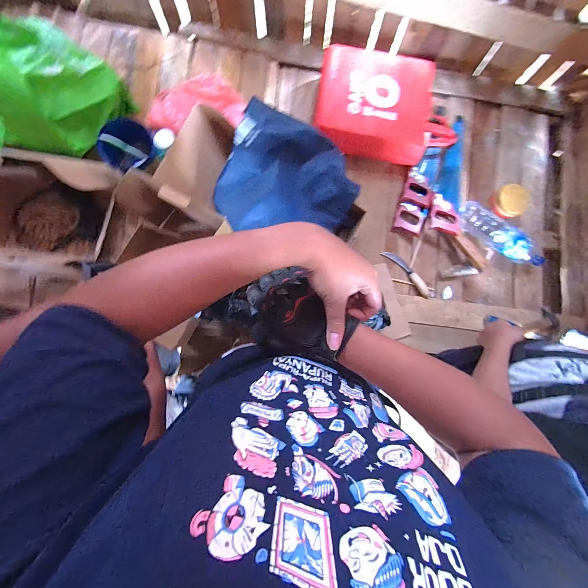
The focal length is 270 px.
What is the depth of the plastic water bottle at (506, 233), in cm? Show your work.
Edges: (459, 211), (543, 263)
Physical size ~ 32.4 cm
Size in the image = sqrt((543 - 459)**2 + (263 - 211)**2) = 99 px
Depth = focal length * physical size / size in the image = 270 * 32.4 / 99 = 88.4 cm
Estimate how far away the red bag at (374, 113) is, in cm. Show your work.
Edges: (317, 95), (430, 114)
Physical size ~ 37.2 cm
Size in the image = sqrt((430 - 317)**2 + (114 - 95)**2) = 115 px
Depth = focal length * physical size / size in the image = 270 * 37.2 / 115 = 87.3 cm
